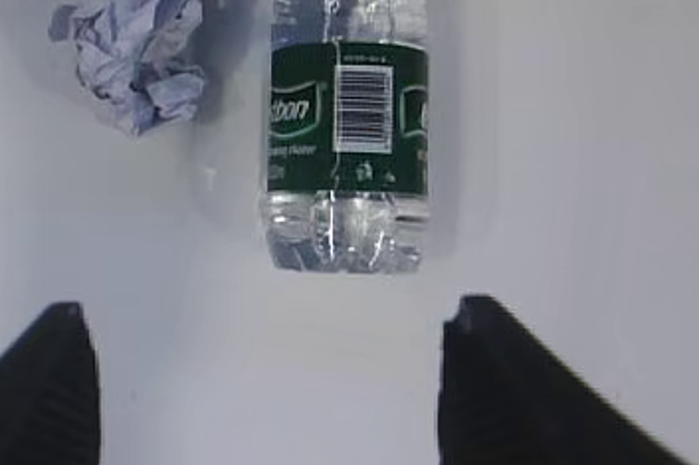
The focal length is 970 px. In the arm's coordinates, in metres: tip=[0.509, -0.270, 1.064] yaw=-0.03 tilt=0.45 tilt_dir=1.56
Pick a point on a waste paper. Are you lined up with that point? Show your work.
Waste paper: pixel (141, 32)
Where the gripper would land: (255, 202)
Gap right in the image ≈ -0.040 m
Gap up in the image ≈ 0.063 m
Image right, in the arm's axes = (cos(yaw), sin(yaw)) = (cos(-0.03), sin(-0.03)) = (1.000, -0.030)
Image up, in the arm's axes = (-sin(yaw), cos(yaw)) = (0.030, 1.000)
Move = gap right × image right + gap up × image up = -0.040 × (1.000, -0.030) + 0.063 × (0.030, 1.000) = (-0.038, 0.064) m
Goal = tip + move = (0.509, -0.270) + (-0.038, 0.064) = (0.471, -0.206) m
Distance to move = √((-0.038)² + 0.064²) = 0.074 m
Lined up (within 0.02 m)? 0.074 ≥ 0.02, so no
